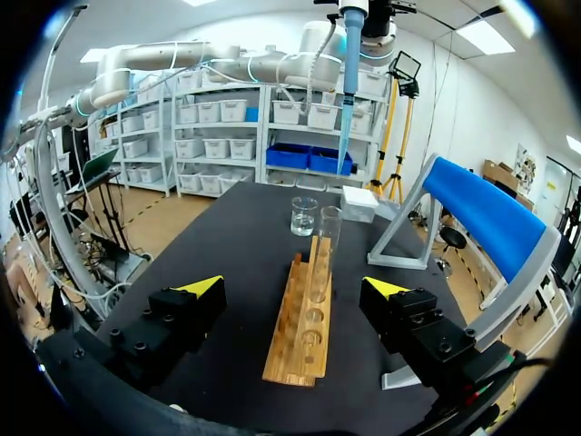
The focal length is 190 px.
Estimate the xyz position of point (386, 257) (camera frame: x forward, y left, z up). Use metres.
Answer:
(0.408, -0.217, -0.106)

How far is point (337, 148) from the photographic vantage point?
2.250 meters

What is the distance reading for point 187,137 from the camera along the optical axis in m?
2.267

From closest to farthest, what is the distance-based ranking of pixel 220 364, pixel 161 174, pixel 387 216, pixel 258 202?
pixel 220 364
pixel 387 216
pixel 258 202
pixel 161 174

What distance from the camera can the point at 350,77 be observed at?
0.111 m

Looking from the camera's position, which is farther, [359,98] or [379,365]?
[359,98]

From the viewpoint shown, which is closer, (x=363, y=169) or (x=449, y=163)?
(x=449, y=163)

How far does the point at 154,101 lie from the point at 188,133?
0.740m

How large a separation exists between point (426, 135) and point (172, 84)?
11.027ft

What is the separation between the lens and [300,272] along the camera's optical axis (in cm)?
35.9

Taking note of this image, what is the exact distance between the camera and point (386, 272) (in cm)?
38.3

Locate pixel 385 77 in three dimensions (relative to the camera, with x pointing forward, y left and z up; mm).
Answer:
(1327, -858, 1272)

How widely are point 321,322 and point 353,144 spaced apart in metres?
2.309

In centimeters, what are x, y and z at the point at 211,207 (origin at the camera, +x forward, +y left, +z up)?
(57.3, 26.3, 1.6)

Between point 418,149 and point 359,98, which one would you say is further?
point 418,149

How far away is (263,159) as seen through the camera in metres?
1.899

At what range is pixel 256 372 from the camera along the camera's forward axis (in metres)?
0.188

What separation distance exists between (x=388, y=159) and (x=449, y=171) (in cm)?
220.6

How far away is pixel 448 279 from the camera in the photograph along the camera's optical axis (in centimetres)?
131.8

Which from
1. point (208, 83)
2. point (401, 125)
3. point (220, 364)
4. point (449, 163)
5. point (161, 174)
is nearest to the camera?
point (220, 364)

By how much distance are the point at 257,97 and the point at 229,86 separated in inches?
18.67

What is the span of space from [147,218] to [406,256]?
2390 millimetres

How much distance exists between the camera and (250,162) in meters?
1.963
